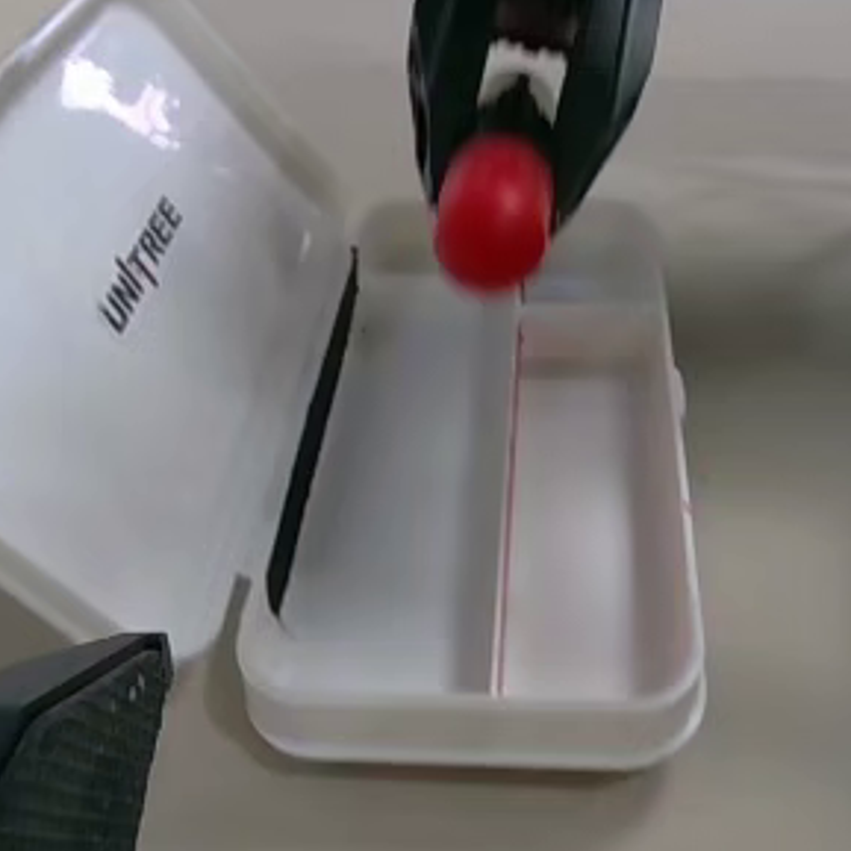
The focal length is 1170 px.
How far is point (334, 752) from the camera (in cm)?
20.9
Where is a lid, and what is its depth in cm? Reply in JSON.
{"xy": [57, 340], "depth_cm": 21.8}
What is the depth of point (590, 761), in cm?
20.6
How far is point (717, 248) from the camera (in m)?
0.339
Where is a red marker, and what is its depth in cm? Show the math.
Position in the image: (496, 192)
Edge pixels: (486, 291), (502, 132)
Size in pixels = √((502 − 486)² + (291 − 132)²) = 160 px
Actual size ≈ 2.9 cm
Depth = focal length × actual size ÷ size in pixels = 1170 × 2.9 ÷ 160 = 21.2 cm
